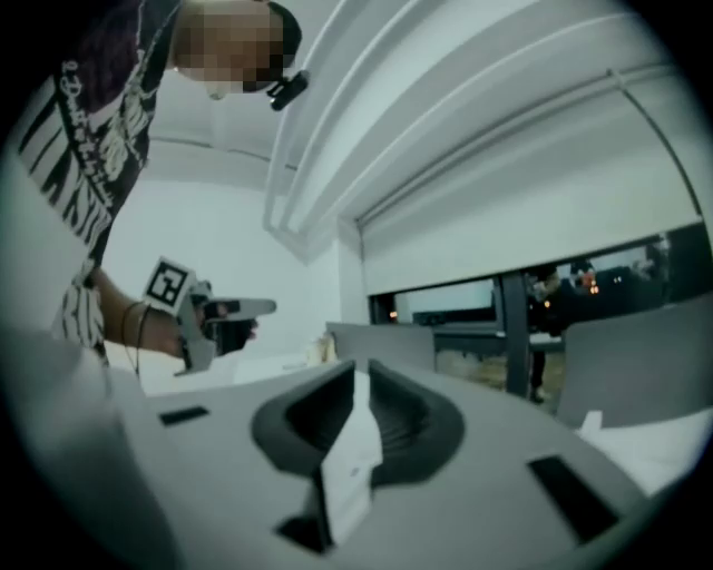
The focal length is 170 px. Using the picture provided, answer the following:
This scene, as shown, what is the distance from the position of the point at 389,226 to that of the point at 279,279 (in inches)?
49.96

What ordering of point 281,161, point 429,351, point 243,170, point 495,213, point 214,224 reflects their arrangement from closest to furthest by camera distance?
point 429,351 → point 495,213 → point 281,161 → point 214,224 → point 243,170

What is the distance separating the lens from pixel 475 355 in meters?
0.649

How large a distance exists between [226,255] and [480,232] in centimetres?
201.2

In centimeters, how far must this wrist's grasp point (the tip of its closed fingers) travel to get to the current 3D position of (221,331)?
24.2

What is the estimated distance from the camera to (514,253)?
1.579 ft

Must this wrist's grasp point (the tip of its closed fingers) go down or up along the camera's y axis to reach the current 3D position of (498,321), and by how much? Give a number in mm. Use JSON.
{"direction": "down", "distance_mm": 113}

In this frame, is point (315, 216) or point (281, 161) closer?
point (281, 161)

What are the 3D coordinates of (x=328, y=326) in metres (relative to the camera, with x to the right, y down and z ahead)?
(-0.218, 0.307, 1.078)

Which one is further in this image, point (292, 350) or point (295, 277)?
point (295, 277)

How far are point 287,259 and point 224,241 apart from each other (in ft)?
2.311

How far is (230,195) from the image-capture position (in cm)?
150.1

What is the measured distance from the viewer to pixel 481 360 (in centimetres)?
61.9

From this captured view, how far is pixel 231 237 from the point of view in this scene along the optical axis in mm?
1461

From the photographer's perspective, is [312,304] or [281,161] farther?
[312,304]

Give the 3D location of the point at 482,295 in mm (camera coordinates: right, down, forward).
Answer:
(549, 68, 659)

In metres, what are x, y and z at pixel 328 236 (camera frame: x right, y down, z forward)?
(-0.276, -0.369, 1.369)

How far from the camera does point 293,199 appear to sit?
130.3 centimetres

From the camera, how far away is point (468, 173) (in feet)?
1.998

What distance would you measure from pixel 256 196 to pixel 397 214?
1.715 metres

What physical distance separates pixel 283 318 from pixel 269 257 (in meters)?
0.669

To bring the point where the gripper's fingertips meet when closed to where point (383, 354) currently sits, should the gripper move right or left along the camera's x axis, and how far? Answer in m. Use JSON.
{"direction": "right", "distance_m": 0.098}

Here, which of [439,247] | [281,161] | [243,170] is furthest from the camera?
[243,170]

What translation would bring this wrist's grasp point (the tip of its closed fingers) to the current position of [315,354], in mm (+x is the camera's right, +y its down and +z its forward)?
(-258, 383, 813)

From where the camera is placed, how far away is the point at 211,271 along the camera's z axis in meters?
1.303

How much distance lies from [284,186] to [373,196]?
1.672m

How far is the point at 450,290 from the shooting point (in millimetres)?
804
